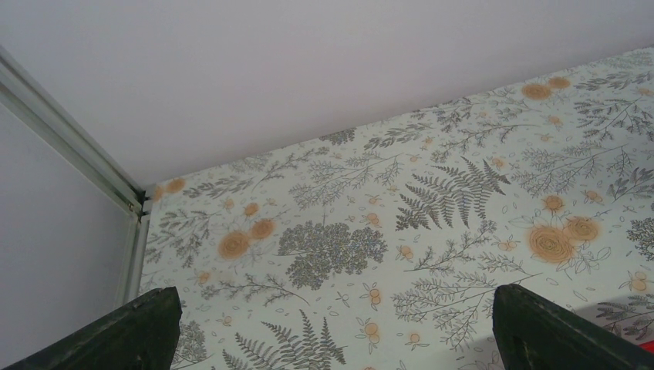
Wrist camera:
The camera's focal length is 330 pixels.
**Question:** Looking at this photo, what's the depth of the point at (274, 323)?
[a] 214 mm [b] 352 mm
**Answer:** b

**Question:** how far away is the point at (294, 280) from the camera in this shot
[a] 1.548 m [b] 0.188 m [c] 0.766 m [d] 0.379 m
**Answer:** d

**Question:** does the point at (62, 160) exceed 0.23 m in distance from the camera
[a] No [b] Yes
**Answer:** b

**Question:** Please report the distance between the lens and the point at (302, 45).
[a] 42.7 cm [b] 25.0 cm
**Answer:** a

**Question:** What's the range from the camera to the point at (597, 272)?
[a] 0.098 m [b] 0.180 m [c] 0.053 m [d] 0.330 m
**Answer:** d

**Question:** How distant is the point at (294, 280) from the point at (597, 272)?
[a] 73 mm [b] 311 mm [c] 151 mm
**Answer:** b

